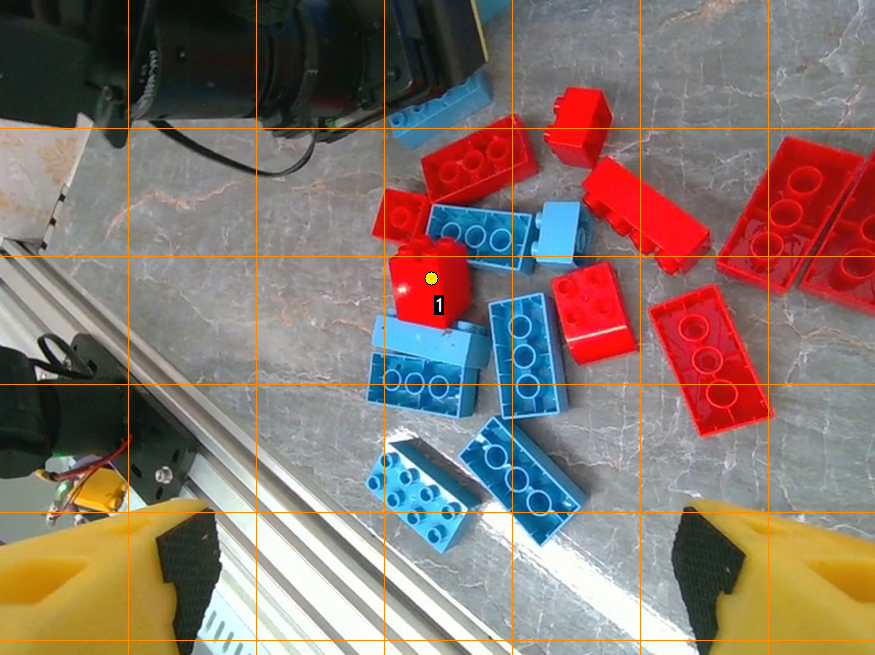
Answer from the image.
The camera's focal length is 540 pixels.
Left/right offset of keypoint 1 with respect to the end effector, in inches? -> My estimate is 0.3 inches to the left.
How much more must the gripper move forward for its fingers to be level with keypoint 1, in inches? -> 7.7 inches in the pointing direction.
